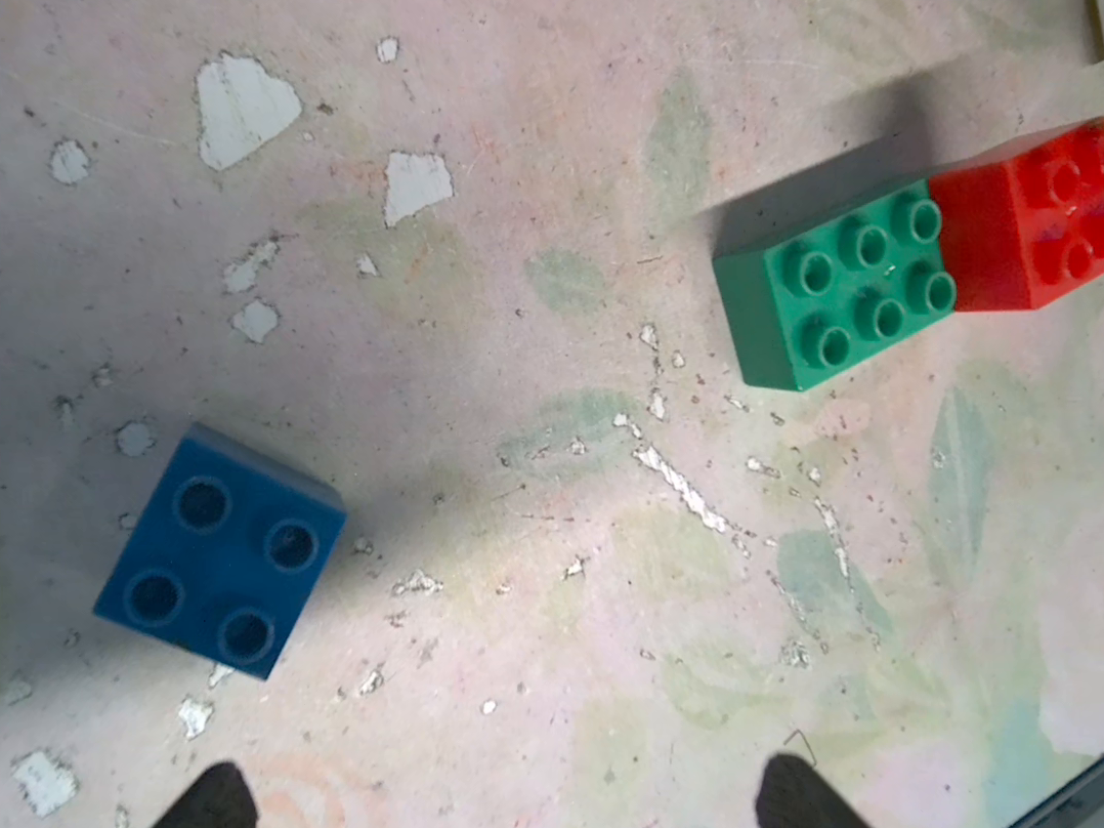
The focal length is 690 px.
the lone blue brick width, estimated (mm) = 31
